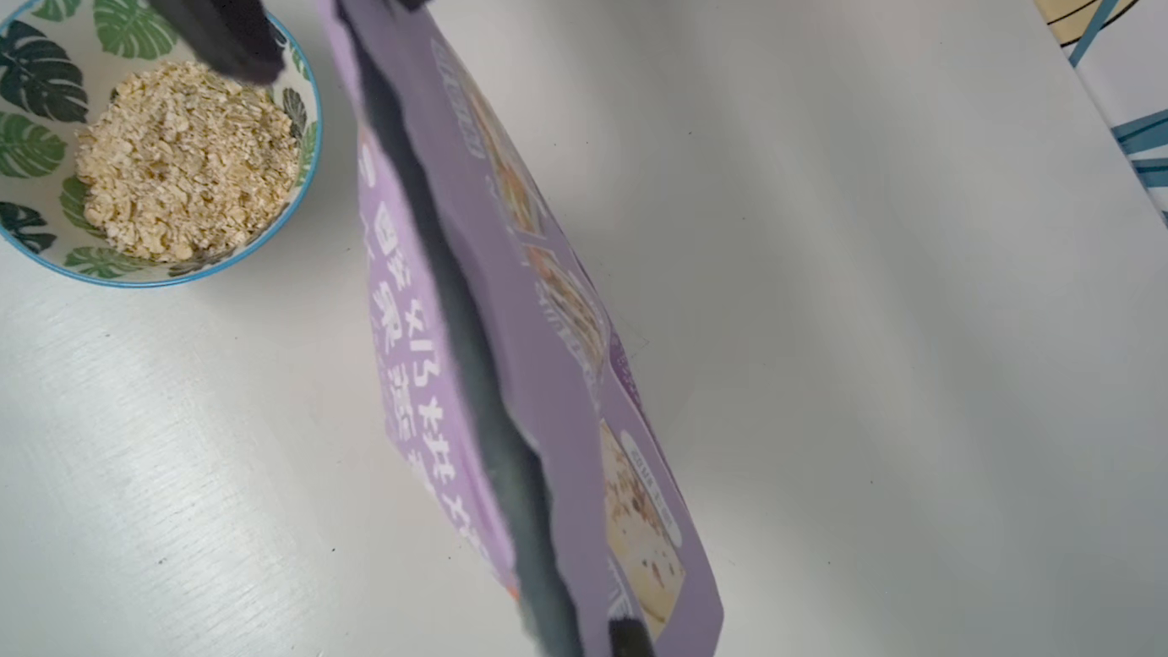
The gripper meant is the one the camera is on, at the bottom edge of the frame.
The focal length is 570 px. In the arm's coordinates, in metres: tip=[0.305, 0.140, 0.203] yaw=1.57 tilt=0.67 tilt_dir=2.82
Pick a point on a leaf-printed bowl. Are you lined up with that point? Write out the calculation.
Leaf-printed bowl: pixel (86, 31)
Going straight down, the gripper lands at: (508, 500)
Offset right in the picture ≈ -0.179 m
Offset up in the picture ≈ 0.178 m
Picture right, in the arm's axes = (cos(yaw), sin(yaw)) = (cos(1.57), sin(1.57)) = (0.001, 1.000)
Picture up, in the arm's axes = (-sin(yaw), cos(yaw)) = (-1.000, 0.001)
Move = offset right × picture right + offset up × picture up = -0.179 × (0.001, 1.000) + 0.178 × (-1.000, 0.001) = (-0.178, -0.179) m
Target = tip + move = (0.305, 0.140) + (-0.178, -0.179) = (0.127, -0.039) m
Length of the move = √((-0.178)² + (-0.179)²) = 0.252 m
Lined up (within 0.02 m)? 0.252 ≥ 0.02, so no
